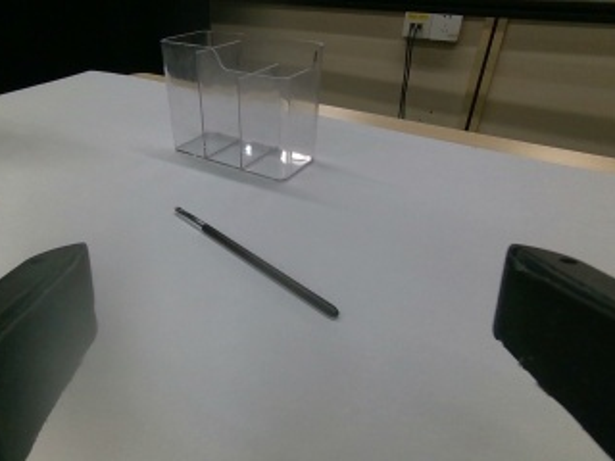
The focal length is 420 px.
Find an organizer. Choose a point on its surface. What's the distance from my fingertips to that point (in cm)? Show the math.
Where the fingertips would meet: pixel (289, 253), depth ≈ 11.2 cm
Organizer: pixel (241, 81), depth ≈ 31.9 cm
Ahead = object depth - fingertip depth = 31.9 - 11.2 = 20.7 cm
Right of the fingertips ≈ -2.1 cm
Down from the fingertips ≈ -11.9 cm
Distance = sqrt(ahead^2 + right^2 + down^2) = sqrt(20.7^2 + (-2.1)^2 + (-11.9)^2) = 24.0 cm
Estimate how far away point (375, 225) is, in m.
0.291
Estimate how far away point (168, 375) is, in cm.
19.1
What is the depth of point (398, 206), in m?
0.312
